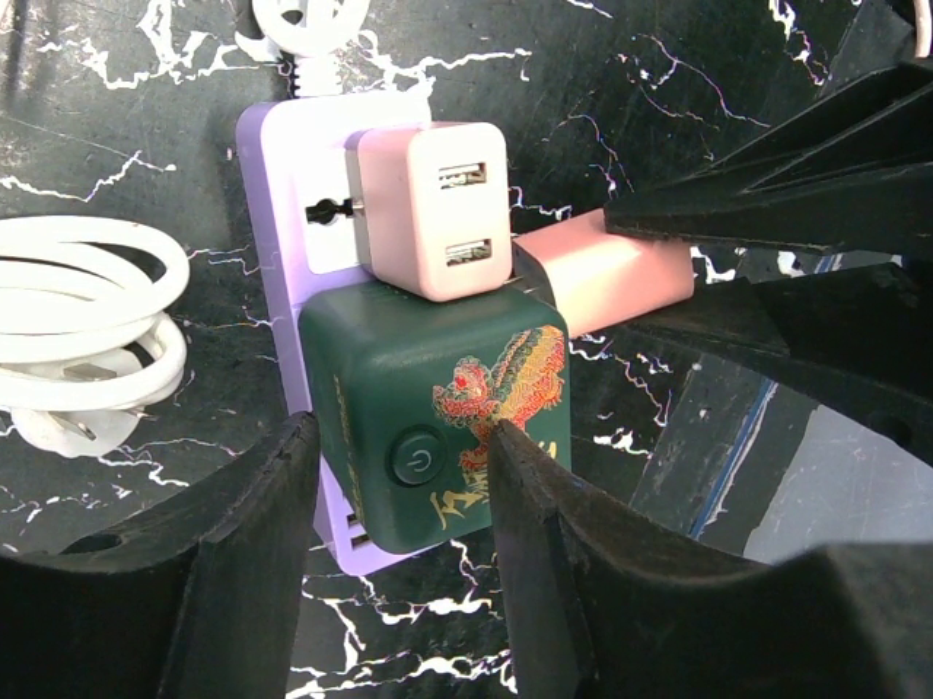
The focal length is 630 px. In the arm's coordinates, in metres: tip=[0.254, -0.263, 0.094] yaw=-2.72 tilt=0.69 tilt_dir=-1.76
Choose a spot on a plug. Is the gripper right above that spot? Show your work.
Plug: pixel (430, 190)
Going straight down, the gripper lands at: (398, 430)
Gap right in the picture ≈ 0.011 m
Gap up in the picture ≈ 0.054 m
Picture right, in the arm's axes = (cos(yaw), sin(yaw)) = (cos(-2.72), sin(-2.72)) = (-0.912, -0.409)
Picture up, in the arm's axes = (-sin(yaw), cos(yaw)) = (0.409, -0.912)
Move = gap right · picture right + gap up · picture up = 0.011 · (-0.912, -0.409) + 0.054 · (0.409, -0.912) = (0.012, -0.054) m
New position = tip + move = (0.254, -0.263) + (0.012, -0.054) = (0.266, -0.317) m
Length of the move = √(0.012² + (-0.054)²) = 0.055 m
Lined up (within 0.02 m)? 0.055 ≥ 0.02, so no
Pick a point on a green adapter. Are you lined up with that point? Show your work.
Green adapter: pixel (426, 370)
Going straight down, the gripper lands at: (398, 430)
Gap right in the picture ≈ 0.003 m
Gap up in the picture ≈ 0.016 m
Picture right, in the arm's axes = (cos(yaw), sin(yaw)) = (cos(-2.72), sin(-2.72)) = (-0.912, -0.409)
Picture up, in the arm's axes = (-sin(yaw), cos(yaw)) = (0.409, -0.912)
Move = gap right · picture right + gap up · picture up = 0.003 · (-0.912, -0.409) + 0.016 · (0.409, -0.912) = (0.004, -0.016) m
New position = tip + move = (0.254, -0.263) + (0.004, -0.016) = (0.258, -0.279) m
Length of the move = √(0.004² + (-0.016)²) = 0.016 m
Lined up (within 0.02 m)? 0.016 < 0.02, so yes
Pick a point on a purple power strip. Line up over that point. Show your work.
Purple power strip: pixel (293, 134)
Going straight down, the gripper lands at: (398, 430)
Gap right in the picture ≈ -0.009 m
Gap up in the picture ≈ 0.066 m
Picture right, in the arm's axes = (cos(yaw), sin(yaw)) = (cos(-2.72), sin(-2.72)) = (-0.912, -0.409)
Picture up, in the arm's axes = (-sin(yaw), cos(yaw)) = (0.409, -0.912)
Move = gap right · picture right + gap up · picture up = -0.009 · (-0.912, -0.409) + 0.066 · (0.409, -0.912) = (0.035, -0.057) m
New position = tip + move = (0.254, -0.263) + (0.035, -0.057) = (0.289, -0.320) m
Length of the move = √(0.035² + (-0.057)²) = 0.067 m
Lined up before the move (within 0.02 m)? 0.067 ≥ 0.02, so no
